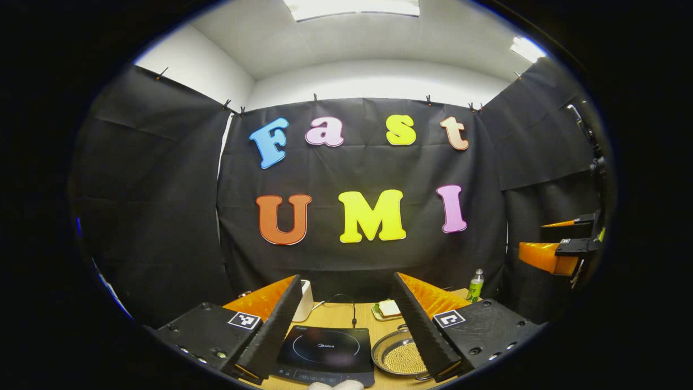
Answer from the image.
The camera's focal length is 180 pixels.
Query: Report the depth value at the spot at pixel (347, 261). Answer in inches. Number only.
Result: 35.2
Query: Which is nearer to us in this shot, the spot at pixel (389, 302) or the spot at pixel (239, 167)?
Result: spot at pixel (389, 302)
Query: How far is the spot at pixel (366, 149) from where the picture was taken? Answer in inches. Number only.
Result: 39.5
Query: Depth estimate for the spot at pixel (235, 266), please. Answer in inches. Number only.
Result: 33.4
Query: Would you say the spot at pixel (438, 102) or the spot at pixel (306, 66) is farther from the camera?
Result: spot at pixel (306, 66)
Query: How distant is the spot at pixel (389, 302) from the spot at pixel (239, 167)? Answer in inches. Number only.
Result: 47.0
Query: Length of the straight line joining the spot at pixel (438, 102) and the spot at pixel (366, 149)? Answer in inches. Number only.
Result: 32.9
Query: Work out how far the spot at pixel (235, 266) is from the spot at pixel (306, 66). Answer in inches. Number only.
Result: 89.3
